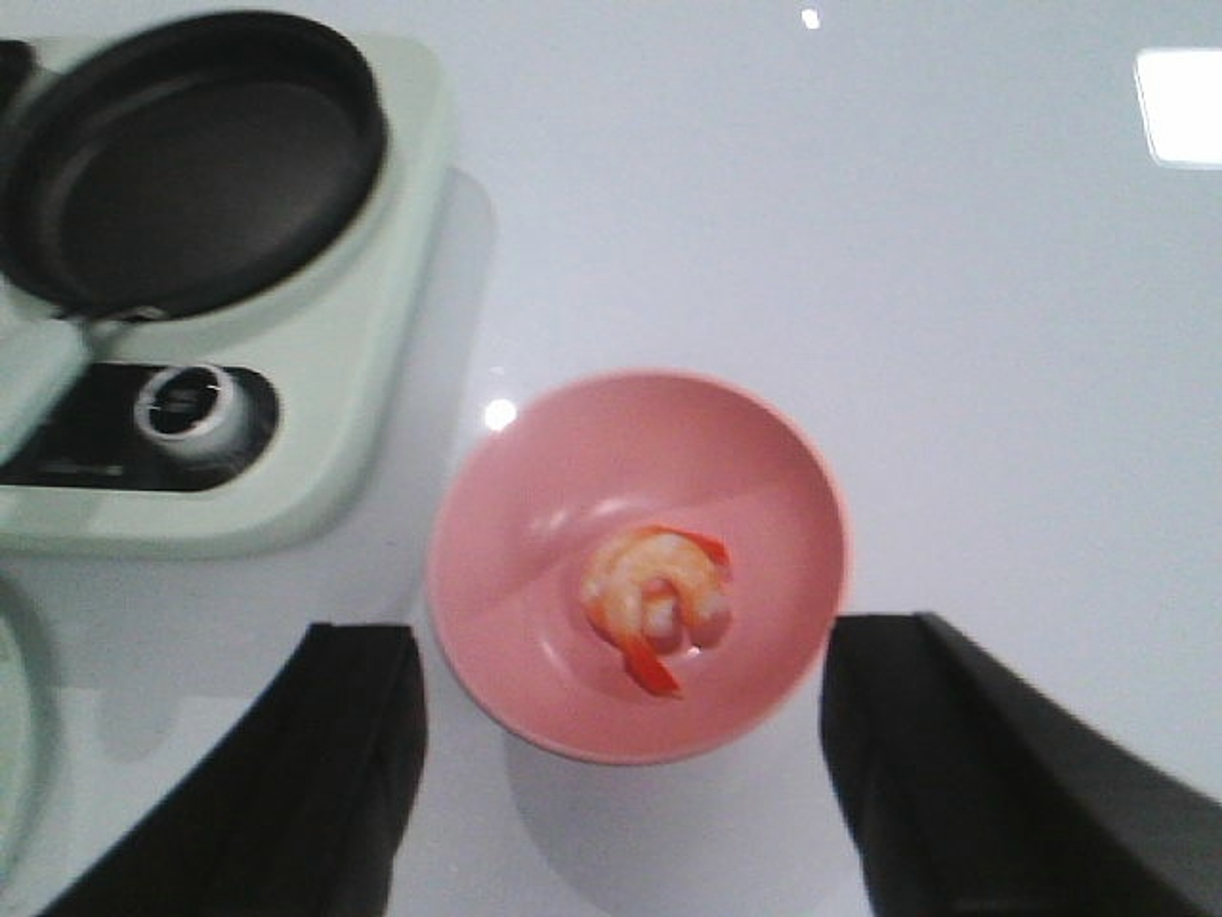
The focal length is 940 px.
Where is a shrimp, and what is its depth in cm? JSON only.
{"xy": [655, 577], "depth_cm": 33.6}
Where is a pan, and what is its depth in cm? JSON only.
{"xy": [180, 170], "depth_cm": 40.3}
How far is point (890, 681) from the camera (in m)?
0.095
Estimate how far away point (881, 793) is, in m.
0.088
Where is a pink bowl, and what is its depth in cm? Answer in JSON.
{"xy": [617, 449], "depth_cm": 34.1}
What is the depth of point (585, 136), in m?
0.467
